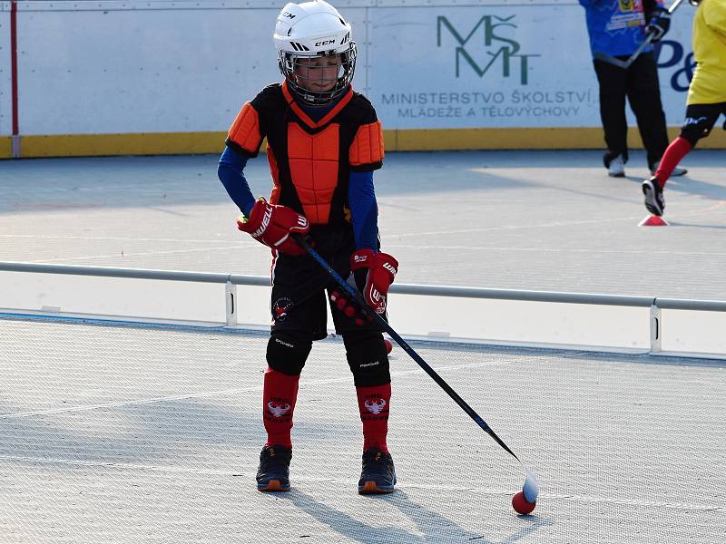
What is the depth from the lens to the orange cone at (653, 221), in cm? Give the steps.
Opposite edges: (639, 223), (668, 224)
Real size across the view ≈ 20.7 cm
Size in the image = √((668 − 639)² + (224 − 223)²) = 29 px
Focal length ≈ 2830 px
Distance = focal length × real size / size in the image = 2830 × 20.7 / 29 = 2020.0 cm
